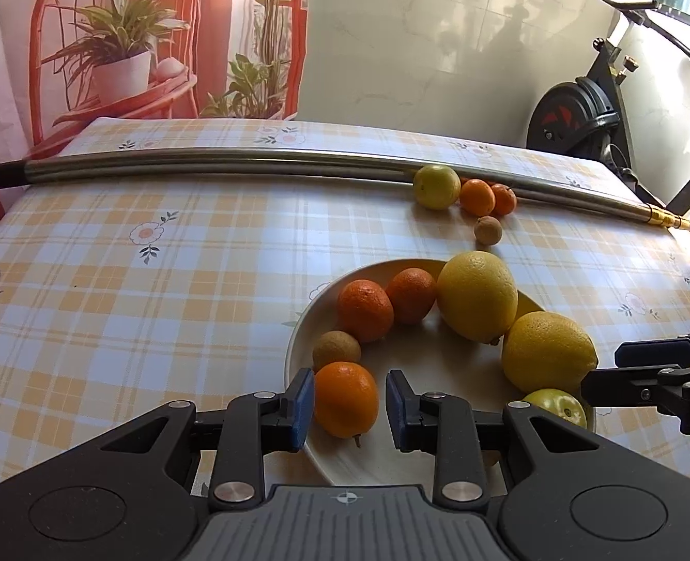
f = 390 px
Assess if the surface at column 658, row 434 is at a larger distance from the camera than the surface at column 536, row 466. yes
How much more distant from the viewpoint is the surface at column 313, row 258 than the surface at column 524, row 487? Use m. About 0.251 m further away.
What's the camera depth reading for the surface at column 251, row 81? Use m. I'd estimate 0.962 m.
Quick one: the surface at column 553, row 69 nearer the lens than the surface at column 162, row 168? no
